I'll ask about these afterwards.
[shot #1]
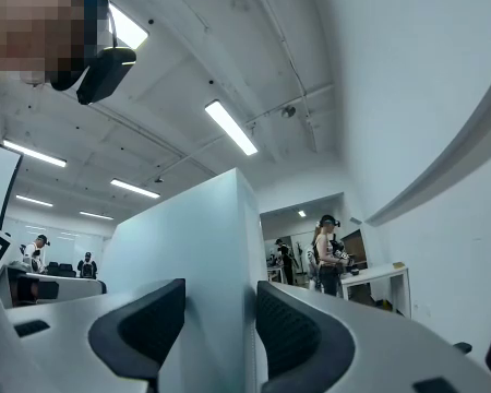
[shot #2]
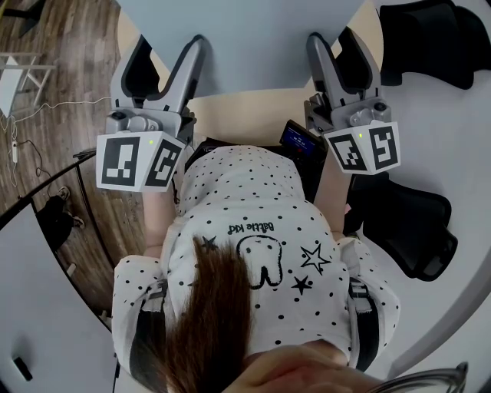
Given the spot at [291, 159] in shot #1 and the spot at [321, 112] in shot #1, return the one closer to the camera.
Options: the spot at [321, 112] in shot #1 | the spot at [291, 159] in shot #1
the spot at [321, 112] in shot #1

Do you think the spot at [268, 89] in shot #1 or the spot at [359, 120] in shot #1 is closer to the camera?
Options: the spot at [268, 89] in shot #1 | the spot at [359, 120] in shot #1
the spot at [359, 120] in shot #1

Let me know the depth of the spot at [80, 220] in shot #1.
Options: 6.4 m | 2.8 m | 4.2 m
4.2 m

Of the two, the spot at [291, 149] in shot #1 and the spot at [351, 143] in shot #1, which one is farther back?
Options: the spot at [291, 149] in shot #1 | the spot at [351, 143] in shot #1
the spot at [291, 149] in shot #1

